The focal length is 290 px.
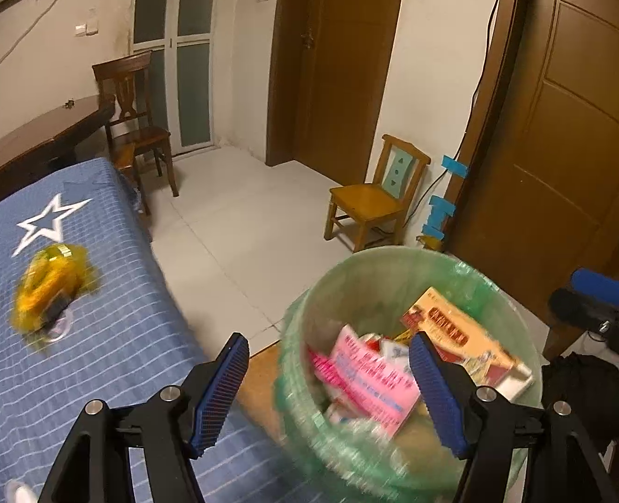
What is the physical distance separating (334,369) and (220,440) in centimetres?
12.6

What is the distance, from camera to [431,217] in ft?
3.76

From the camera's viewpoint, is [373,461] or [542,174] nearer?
[373,461]

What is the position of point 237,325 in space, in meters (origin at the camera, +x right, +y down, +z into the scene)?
(-0.265, 0.266, 0.991)

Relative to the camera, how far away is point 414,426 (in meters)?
0.24

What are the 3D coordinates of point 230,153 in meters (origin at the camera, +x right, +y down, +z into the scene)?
(-0.659, -0.813, 2.195)

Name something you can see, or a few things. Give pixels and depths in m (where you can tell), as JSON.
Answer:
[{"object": "brown table", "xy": [28, 146]}, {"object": "green liner", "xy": [478, 280], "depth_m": 0.255}, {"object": "yellow-red box", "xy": [464, 341], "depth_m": 0.229}, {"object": "yellow crumpled wrapper", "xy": [51, 290]}, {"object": "pink packet", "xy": [371, 382], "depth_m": 0.210}, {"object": "small light wooden chair", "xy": [376, 197], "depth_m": 1.224}]

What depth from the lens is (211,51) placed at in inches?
67.14

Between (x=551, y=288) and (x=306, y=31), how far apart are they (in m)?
2.05

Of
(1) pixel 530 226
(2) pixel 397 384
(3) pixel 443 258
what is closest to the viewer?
(2) pixel 397 384

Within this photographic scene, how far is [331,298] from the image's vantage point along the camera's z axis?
25.4cm

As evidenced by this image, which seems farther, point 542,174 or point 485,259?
point 485,259

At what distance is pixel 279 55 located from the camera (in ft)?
4.92

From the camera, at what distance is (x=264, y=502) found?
0.356ft

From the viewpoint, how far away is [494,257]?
47.23 inches

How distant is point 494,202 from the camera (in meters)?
1.10

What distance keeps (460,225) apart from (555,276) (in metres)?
0.56

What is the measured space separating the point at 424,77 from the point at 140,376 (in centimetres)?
123.8
